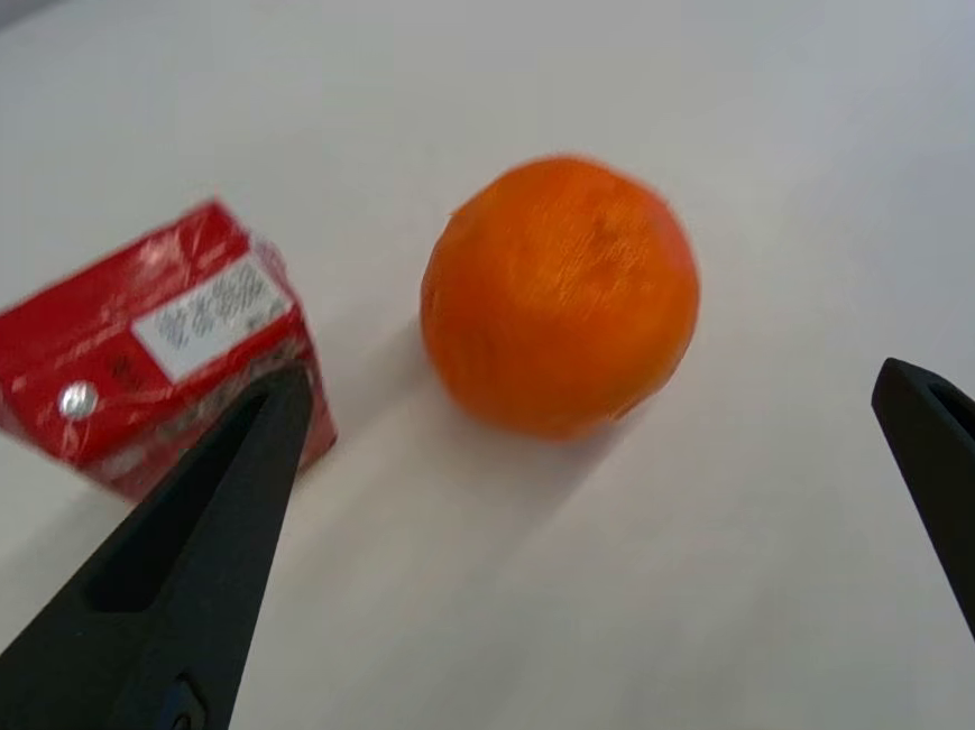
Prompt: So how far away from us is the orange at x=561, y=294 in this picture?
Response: Roughly 17.0 centimeters.

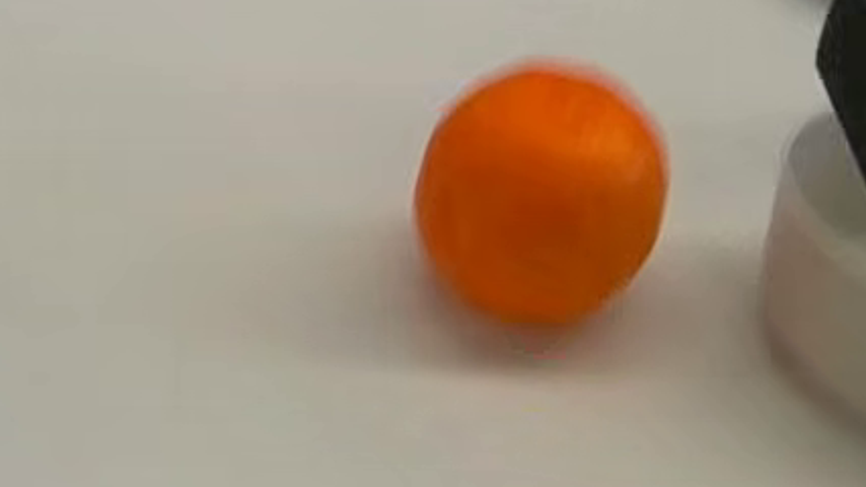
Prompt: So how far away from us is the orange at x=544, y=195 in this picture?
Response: Roughly 37.0 centimeters.

